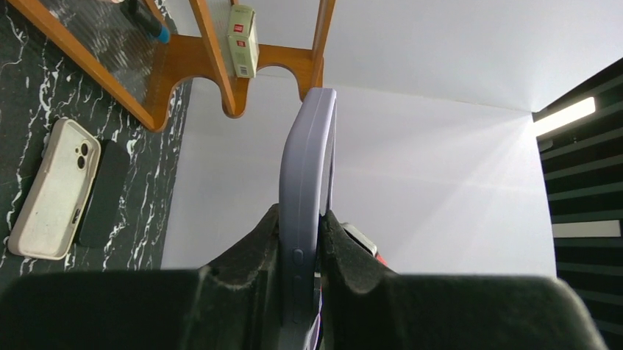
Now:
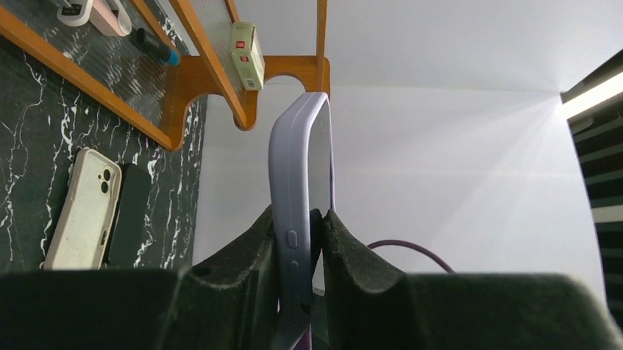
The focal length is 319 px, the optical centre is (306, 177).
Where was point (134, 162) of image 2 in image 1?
[114, 140]
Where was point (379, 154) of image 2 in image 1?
[361, 155]
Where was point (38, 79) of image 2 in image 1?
[19, 36]
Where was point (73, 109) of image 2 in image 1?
[55, 74]
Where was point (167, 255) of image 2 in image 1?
[139, 240]
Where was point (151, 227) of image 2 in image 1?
[125, 210]
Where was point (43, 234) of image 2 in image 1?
[11, 207]
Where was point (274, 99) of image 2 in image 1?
[261, 90]
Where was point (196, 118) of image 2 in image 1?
[179, 101]
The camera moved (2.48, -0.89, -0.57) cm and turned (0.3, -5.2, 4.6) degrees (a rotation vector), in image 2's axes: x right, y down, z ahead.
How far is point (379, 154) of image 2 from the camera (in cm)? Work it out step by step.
In image 1: (361, 155)
Lens distortion: small
With the camera's turn undone = (361, 155) rotated by (-0.3, 5.2, -4.6) degrees = (389, 151)
Parallax in x = 389 - 379 = 10 px
Pixels from centre = 389 - 306 = 83 px
Depth = (focal length * move right - pixels from centre * move ahead) / parallax = (319 * 2.48 - 83 * (-0.57)) / 10 = (791.12 - (-47.31)) / 10 = 838.43 / 10 = 83.8 cm
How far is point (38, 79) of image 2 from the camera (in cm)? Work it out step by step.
In image 1: (19, 36)
Lens distortion: small
With the camera's turn undone = (19, 36) rotated by (-0.3, 5.2, -4.6) degrees = (59, 69)
Parallax in x = 59 - 38 = 21 px
Pixels from centre = 59 - 306 = -247 px
Depth = (focal length * move right - pixels from centre * move ahead) / parallax = (319 * 2.48 - (-247) * (-0.57)) / 21 = (791.12 - 140.79) / 21 = 650.33 / 21 = 31.0 cm
